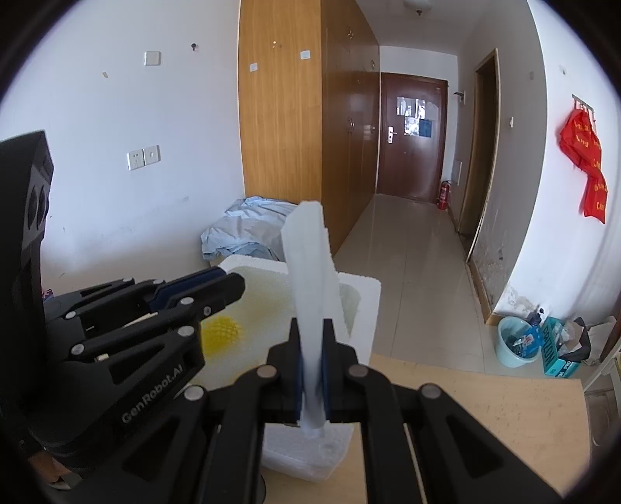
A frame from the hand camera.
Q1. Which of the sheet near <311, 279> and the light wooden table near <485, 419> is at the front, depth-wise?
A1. Going with the sheet.

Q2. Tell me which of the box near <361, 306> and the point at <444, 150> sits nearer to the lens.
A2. Going with the box near <361, 306>.

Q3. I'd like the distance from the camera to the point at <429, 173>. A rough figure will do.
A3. The point at <429, 173> sits about 318 centimetres away.

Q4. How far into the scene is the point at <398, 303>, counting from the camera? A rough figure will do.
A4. Estimated at 153 centimetres.

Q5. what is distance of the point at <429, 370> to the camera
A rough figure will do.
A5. Depth: 30 centimetres.

